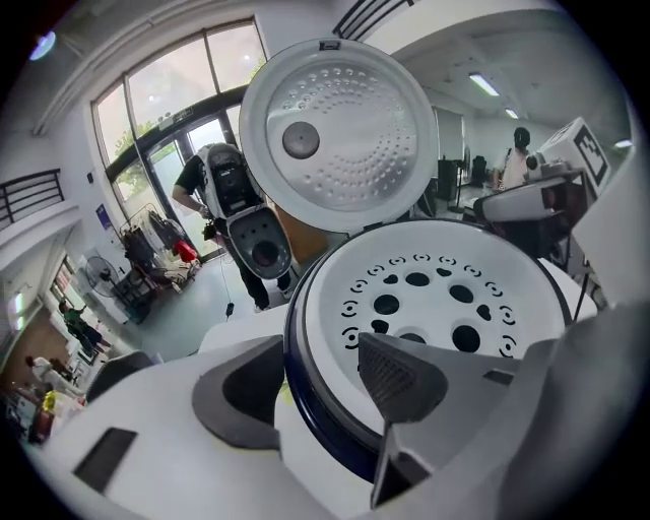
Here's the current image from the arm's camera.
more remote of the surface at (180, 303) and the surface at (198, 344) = The surface at (180, 303).
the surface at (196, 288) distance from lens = 214 cm.
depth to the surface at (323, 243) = 214 cm.
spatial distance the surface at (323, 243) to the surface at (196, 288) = 222 cm.
